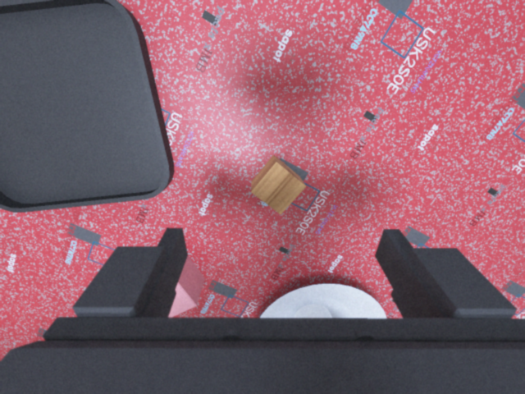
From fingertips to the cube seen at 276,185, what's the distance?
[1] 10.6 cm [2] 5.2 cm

[1]

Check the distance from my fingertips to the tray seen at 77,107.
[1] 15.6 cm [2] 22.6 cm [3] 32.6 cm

[2]

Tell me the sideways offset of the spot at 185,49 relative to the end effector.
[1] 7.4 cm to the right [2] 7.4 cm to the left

[2]

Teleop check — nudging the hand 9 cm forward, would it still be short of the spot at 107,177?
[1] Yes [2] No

[1]

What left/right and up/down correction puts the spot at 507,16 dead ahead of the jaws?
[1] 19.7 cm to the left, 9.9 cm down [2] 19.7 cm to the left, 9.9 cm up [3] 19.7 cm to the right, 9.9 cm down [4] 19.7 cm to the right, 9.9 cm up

[4]

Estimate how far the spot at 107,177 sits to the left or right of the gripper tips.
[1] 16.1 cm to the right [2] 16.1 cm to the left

[2]

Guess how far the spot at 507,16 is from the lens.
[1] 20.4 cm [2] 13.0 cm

[1]

